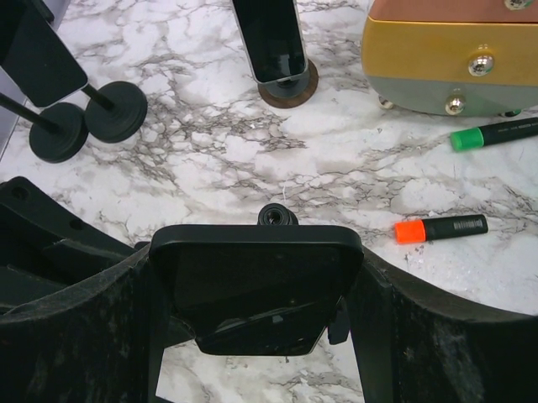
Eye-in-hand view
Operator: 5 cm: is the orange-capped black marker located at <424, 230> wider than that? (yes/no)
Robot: no
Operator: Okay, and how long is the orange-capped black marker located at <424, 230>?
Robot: approx. 10.7 cm
